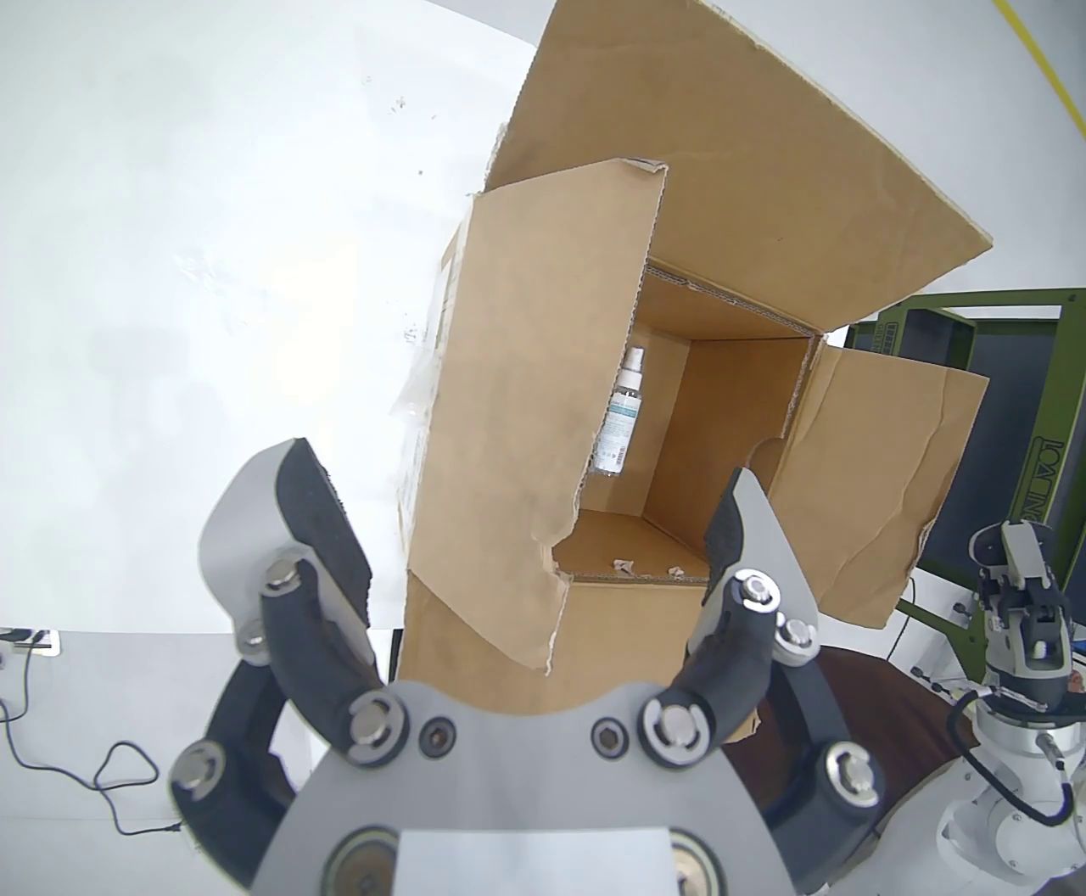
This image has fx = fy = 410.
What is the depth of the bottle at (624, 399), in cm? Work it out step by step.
Real size ≈ 14.1 cm
Edge pixels: (604, 473), (640, 346)
Size in pixels = √((640 - 604)² + (473 - 346)²) = 132 px
Distance from the camera = focal length × real size / size in pixels = 410 × 14.1 / 132 = 43.8 cm
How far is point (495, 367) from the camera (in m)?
0.20
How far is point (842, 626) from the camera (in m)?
1.91
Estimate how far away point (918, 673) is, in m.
2.23
